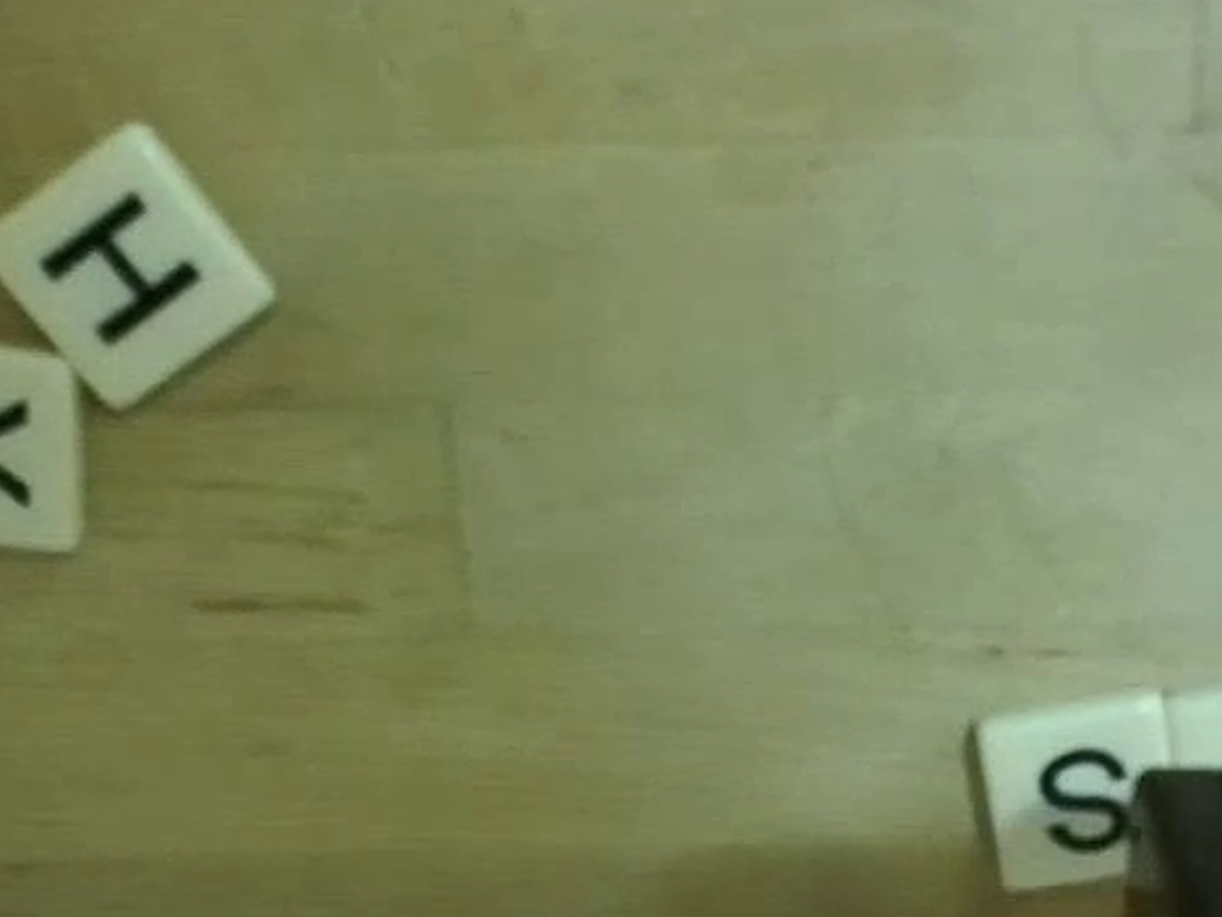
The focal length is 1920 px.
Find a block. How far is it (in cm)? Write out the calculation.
Location: (124, 262)
Edges: (44, 334), (211, 204)
Size in the image = √((211 - 44)² + (334 - 204)²) = 212 px
Actual size ≈ 1.9 cm
Distance = focal length · actual size / size in the image = 1920 · 1.9 / 212 = 17.2 cm
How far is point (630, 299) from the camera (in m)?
0.18
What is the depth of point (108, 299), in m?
0.17
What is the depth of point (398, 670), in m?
0.19
